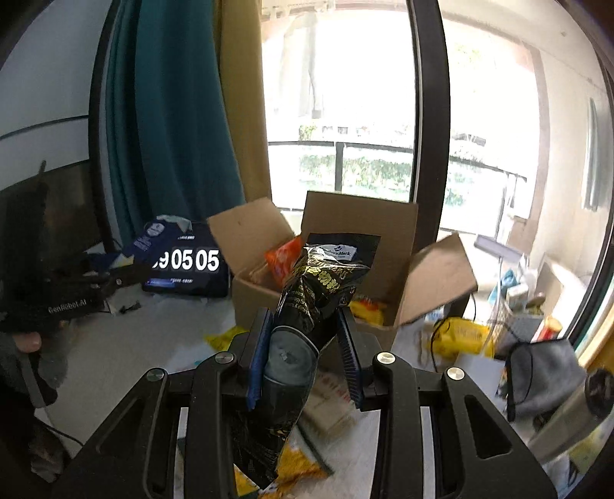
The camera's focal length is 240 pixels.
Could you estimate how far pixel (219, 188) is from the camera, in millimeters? 472 millimeters.
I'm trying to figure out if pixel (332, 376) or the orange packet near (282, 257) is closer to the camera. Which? Pixel (332, 376).
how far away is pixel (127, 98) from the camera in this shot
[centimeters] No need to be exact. 40 centimeters.
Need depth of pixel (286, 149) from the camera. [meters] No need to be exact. 1.92 meters.
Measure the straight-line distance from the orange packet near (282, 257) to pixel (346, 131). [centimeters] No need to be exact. 163 centimeters.
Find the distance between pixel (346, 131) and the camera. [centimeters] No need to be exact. 169 centimeters.
